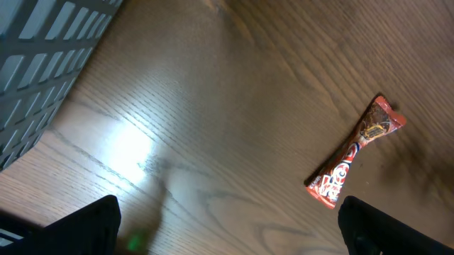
Input: Tell me whether the packet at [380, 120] or the grey slatted bin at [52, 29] is closer to the end effector's fingertips.
Output: the grey slatted bin
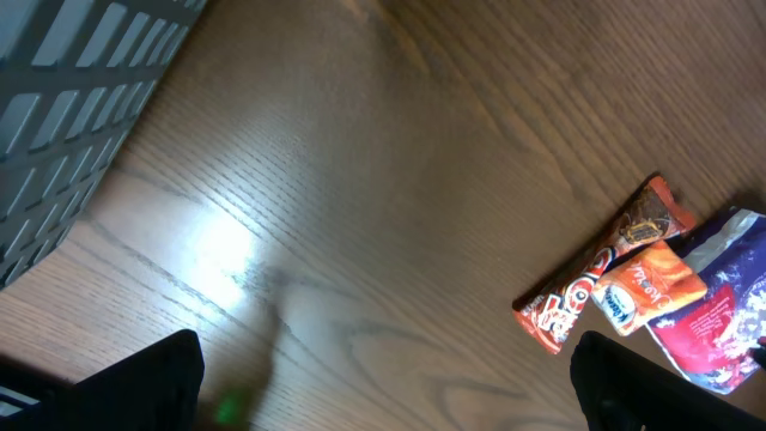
Input: Tell me whether the grey slatted basket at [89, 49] or the packet at [652, 220] is closer to the end effector's fingertips.
Output: the grey slatted basket
